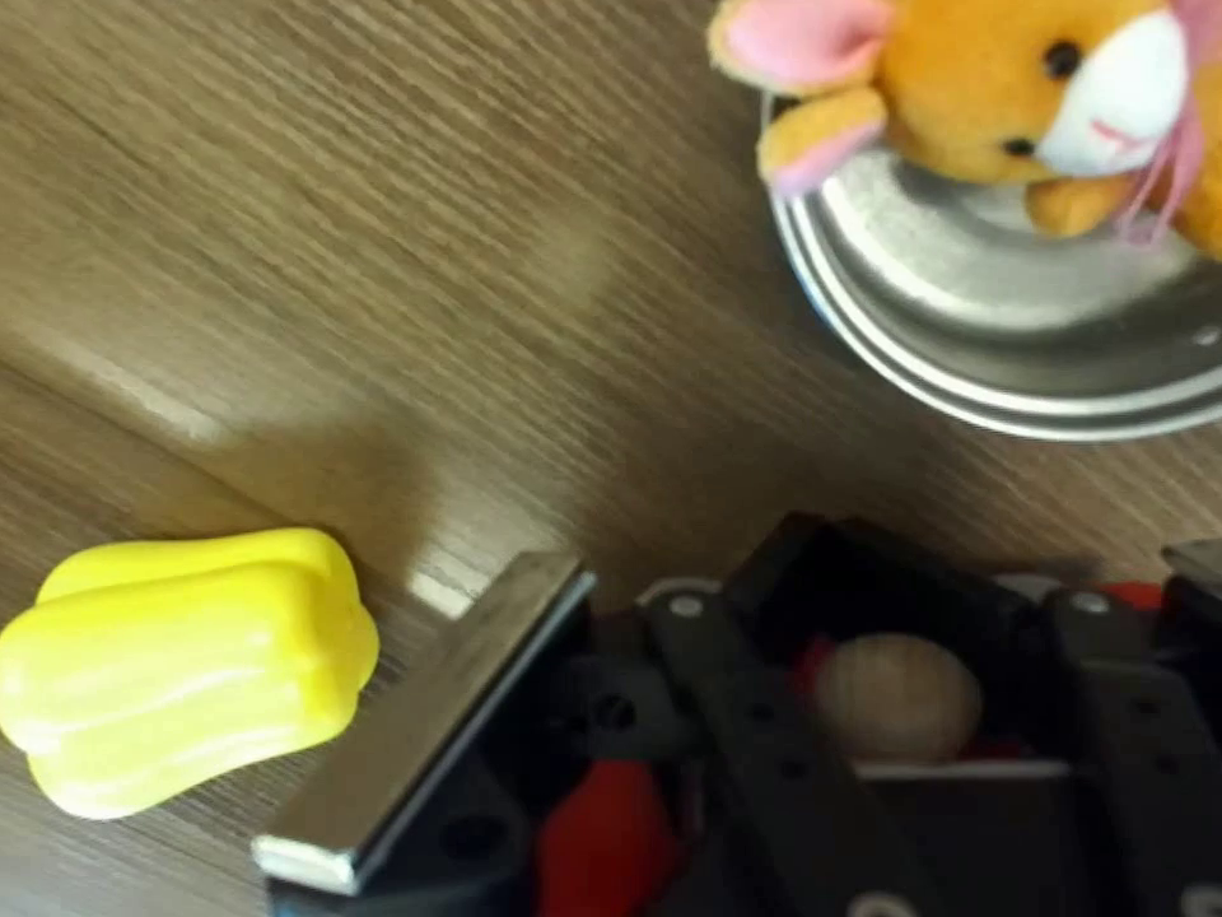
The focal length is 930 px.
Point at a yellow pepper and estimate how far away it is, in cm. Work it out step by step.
Location: (182, 664)
Edge pixels: (136, 542), (222, 772)
Size in the image = √((222 - 136)² + (772 - 542)²) = 246 px
Physical size ≈ 4.6 cm
Distance = focal length × physical size / size in the image = 930 × 4.6 / 246 = 17.4 cm
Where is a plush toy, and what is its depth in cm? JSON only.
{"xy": [1122, 103], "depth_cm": 11.0}
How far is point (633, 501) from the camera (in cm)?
18.2
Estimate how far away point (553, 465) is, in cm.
18.0
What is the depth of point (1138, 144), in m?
0.11
